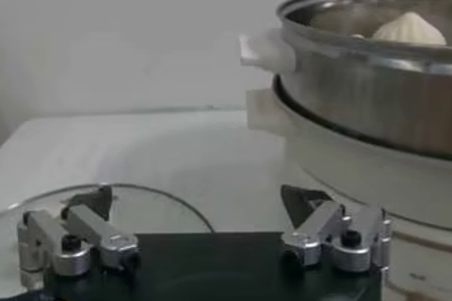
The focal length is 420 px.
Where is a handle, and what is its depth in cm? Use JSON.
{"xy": [267, 54], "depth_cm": 35.6}
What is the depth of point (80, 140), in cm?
66.1
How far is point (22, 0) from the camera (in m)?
0.700
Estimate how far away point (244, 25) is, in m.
0.686
